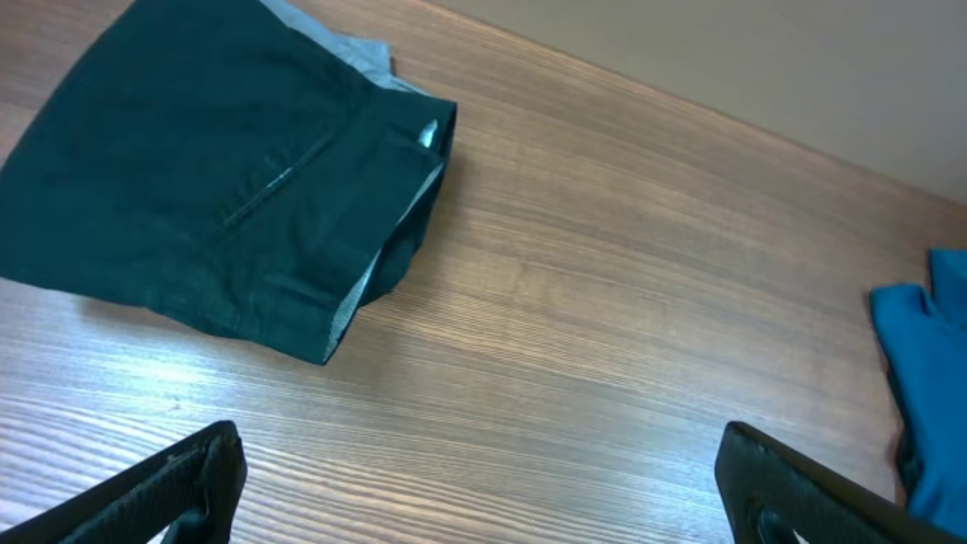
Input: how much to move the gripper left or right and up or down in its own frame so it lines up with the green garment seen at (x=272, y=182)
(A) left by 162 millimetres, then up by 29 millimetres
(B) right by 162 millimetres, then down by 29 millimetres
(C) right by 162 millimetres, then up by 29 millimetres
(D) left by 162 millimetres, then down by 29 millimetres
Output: (D)
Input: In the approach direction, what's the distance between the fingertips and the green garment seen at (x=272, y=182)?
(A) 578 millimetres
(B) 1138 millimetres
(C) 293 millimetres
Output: (C)
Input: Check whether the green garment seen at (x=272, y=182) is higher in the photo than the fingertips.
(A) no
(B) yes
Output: (B)
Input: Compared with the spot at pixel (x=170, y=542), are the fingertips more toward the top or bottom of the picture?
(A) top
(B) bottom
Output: (A)
